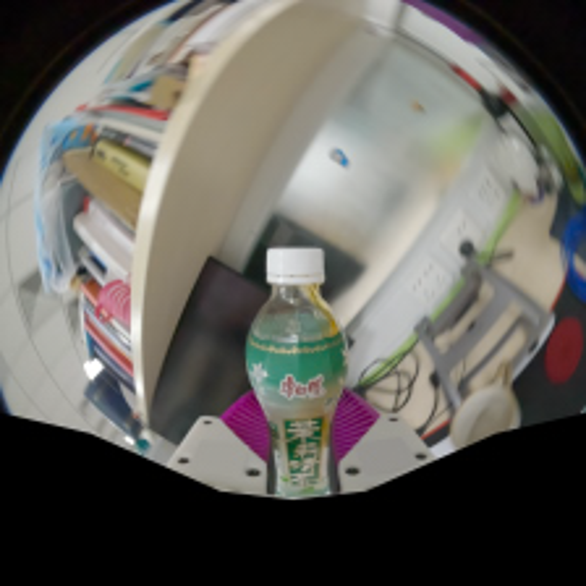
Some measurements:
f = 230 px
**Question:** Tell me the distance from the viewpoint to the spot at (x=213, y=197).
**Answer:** 26.9 centimetres.

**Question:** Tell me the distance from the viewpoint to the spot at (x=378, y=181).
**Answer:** 35.8 centimetres.

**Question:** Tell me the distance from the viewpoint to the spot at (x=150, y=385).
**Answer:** 41.1 centimetres.

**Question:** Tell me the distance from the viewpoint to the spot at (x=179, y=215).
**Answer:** 21.7 centimetres.

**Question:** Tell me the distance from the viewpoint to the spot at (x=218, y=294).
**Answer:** 40.4 centimetres.

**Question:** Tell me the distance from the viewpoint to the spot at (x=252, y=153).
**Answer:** 28.7 centimetres.

